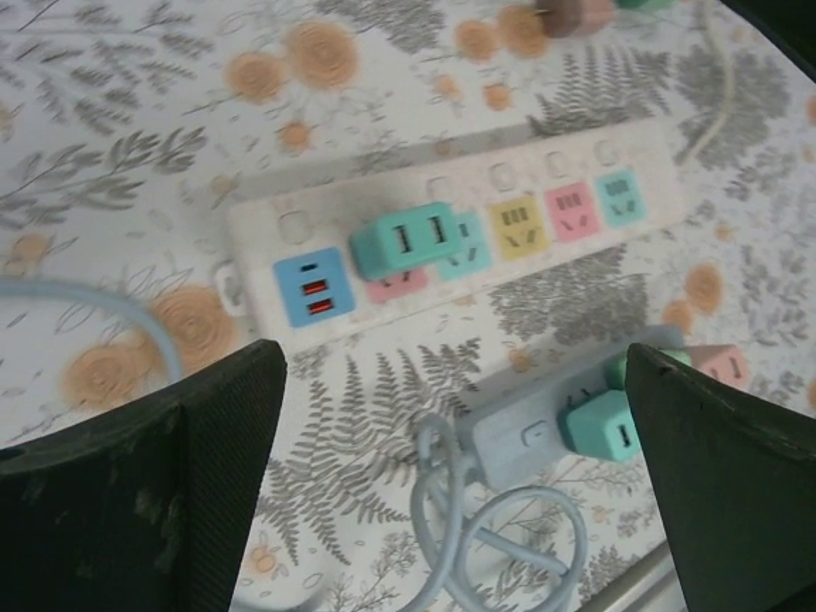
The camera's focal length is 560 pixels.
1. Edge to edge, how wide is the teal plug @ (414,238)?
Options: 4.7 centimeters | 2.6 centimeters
2.6 centimeters
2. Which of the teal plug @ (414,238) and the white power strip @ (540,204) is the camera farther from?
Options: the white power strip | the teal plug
the white power strip
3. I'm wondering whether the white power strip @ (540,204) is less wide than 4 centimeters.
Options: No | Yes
No
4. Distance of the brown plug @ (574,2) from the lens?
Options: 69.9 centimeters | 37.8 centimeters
37.8 centimeters
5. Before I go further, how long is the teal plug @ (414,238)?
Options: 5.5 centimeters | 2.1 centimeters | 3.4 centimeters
5.5 centimeters
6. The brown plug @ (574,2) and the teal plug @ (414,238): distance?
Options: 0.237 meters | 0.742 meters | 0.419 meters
0.237 meters
